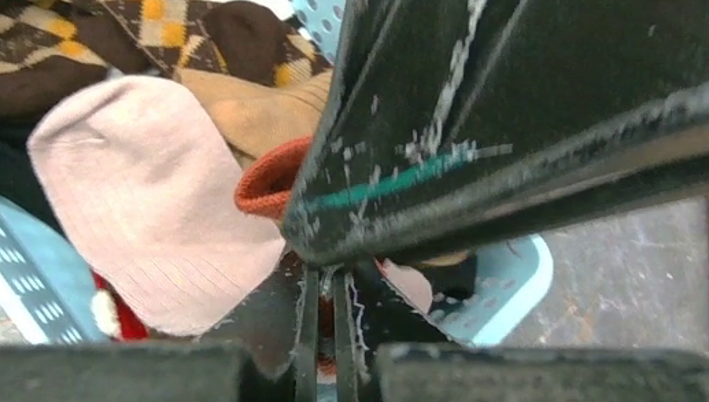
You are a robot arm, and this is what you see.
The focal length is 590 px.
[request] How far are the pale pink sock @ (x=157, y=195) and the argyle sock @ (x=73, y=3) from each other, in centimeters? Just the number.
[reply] 11.4
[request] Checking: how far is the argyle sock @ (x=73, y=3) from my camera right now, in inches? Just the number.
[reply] 11.1
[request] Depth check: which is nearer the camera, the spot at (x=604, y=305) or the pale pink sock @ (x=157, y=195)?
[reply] pale pink sock @ (x=157, y=195)
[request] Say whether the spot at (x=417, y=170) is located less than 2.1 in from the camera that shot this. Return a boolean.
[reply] False
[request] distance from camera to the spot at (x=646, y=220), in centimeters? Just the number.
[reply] 44.9
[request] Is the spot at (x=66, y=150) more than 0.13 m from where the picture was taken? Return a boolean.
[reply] True
